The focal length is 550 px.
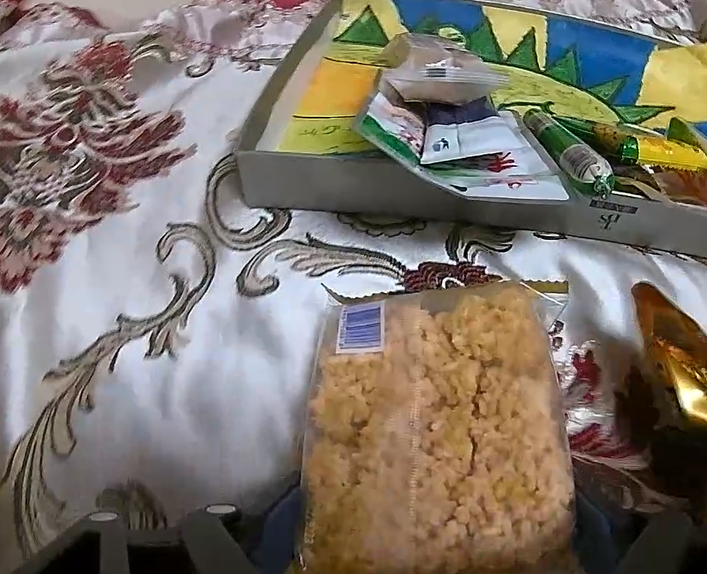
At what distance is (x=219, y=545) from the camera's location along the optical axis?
8.2cm

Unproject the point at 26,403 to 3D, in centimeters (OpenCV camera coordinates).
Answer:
(-12.8, 4.0, 17.9)

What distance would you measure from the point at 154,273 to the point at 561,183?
180 millimetres

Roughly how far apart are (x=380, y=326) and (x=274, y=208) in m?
0.127

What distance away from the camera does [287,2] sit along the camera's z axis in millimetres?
412

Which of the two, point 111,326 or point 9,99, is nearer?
point 111,326

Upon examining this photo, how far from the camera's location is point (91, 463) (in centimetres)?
16.1

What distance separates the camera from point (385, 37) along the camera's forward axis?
40.6 cm

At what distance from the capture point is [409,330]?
0.534 ft

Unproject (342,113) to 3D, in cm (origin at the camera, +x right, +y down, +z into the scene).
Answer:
(-0.9, -11.0, 33.2)

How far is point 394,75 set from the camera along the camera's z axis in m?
0.256

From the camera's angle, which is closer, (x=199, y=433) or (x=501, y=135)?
(x=199, y=433)

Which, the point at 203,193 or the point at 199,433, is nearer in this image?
the point at 199,433

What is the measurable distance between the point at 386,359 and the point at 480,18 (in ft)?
1.179

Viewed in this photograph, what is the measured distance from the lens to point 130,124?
1.027ft

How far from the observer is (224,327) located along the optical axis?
212 millimetres

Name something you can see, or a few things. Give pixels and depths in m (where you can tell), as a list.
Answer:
- bedspread [88, 283]: 0.226 m
- grey tray [504, 214]
- puffed-rice pack [438, 430]: 0.136 m
